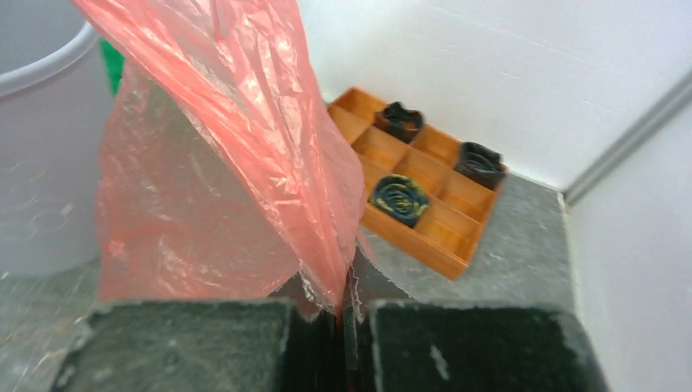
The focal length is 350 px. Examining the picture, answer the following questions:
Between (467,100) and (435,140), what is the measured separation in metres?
0.096

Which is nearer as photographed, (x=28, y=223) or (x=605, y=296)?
(x=28, y=223)

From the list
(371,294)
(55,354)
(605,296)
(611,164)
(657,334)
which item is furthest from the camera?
(611,164)

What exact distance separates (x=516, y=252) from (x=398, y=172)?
240 mm

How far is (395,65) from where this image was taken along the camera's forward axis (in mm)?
675

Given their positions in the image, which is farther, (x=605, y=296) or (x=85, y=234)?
(x=605, y=296)

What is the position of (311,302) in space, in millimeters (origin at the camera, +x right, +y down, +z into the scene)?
(-7, 22, 75)

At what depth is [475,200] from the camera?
61.6 cm

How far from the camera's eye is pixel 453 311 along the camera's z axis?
0.033 metres

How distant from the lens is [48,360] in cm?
37.1

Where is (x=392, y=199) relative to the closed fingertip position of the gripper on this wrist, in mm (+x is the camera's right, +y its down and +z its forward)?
(77, -13, 398)

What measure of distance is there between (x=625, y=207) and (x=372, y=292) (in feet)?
2.204

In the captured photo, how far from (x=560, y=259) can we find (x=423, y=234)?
248 mm

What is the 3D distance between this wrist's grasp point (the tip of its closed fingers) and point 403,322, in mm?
118

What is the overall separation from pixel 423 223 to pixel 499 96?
289 millimetres

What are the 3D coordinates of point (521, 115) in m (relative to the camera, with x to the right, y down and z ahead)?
(0.335, -0.154, 0.661)

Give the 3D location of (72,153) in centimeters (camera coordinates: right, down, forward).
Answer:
(-26.2, -4.2, 33.6)

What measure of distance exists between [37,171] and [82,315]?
0.607 ft

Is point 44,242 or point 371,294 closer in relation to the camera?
point 371,294

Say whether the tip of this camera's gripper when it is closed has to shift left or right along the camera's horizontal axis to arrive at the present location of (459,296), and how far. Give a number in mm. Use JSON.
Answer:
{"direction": "right", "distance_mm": 171}

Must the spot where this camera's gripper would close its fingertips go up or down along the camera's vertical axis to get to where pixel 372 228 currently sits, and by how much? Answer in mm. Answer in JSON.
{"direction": "down", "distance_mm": 32}

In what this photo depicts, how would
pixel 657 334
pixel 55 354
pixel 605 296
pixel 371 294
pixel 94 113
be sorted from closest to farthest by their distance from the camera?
pixel 371 294 < pixel 94 113 < pixel 55 354 < pixel 657 334 < pixel 605 296

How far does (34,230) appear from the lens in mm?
358

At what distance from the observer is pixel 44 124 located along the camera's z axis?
0.292m

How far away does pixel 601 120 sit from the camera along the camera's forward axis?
2.029 ft

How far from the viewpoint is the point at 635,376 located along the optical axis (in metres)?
0.440

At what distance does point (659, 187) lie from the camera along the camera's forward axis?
525 mm
